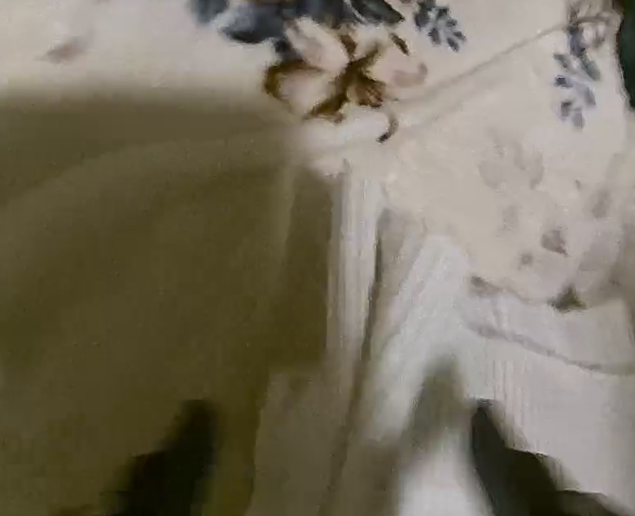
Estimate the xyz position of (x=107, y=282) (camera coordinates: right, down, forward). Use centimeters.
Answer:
(-5.6, 0.6, 12.7)

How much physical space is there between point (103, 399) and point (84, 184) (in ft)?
0.190

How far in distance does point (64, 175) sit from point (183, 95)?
0.044 m

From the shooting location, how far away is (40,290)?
0.117 m

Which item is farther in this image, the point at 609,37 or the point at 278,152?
the point at 609,37

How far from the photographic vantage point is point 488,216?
0.204m

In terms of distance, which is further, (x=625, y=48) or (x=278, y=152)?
(x=625, y=48)

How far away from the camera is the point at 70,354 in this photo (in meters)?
0.119

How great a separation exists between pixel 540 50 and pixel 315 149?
0.580ft

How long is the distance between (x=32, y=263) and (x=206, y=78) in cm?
7.7

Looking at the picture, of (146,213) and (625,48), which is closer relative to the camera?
(146,213)

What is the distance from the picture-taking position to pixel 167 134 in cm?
14.1

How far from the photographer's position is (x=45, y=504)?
0.108m

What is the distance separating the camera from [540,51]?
25.5 cm

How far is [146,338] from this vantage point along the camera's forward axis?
0.131m

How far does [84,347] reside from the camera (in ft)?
0.397

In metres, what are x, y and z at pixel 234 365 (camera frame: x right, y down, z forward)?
(-0.024, 0.032, 0.144)

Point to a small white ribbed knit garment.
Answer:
(400, 456)
